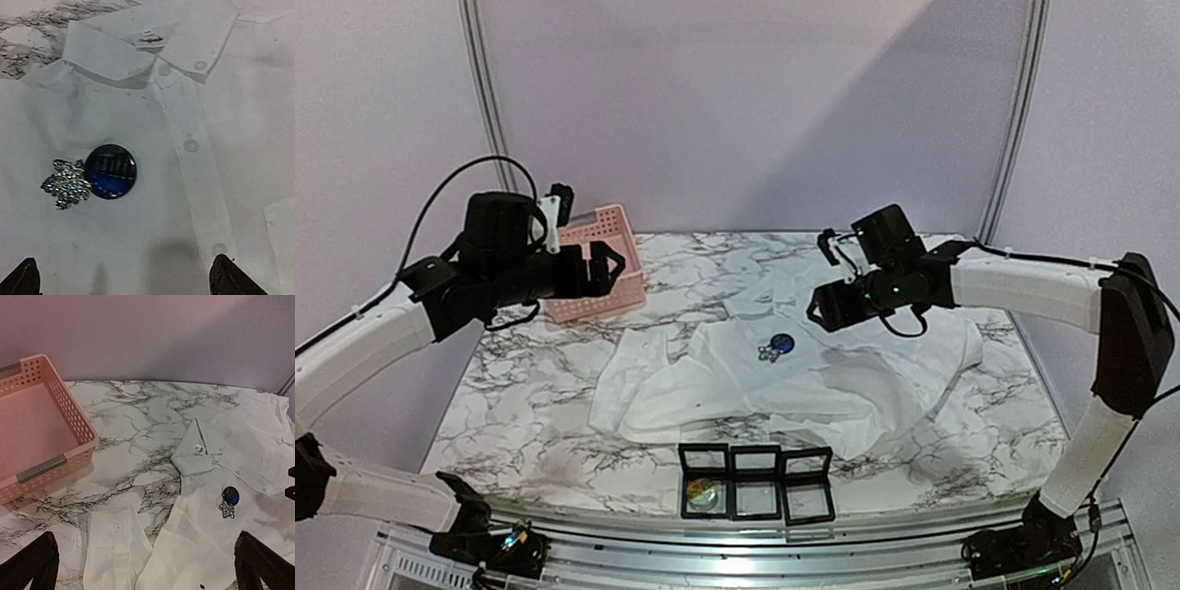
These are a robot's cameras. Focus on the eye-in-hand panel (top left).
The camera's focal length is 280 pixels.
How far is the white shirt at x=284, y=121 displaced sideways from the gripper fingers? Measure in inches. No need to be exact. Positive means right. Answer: 5
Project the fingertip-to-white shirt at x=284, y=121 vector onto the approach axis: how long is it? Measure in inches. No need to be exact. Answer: 5
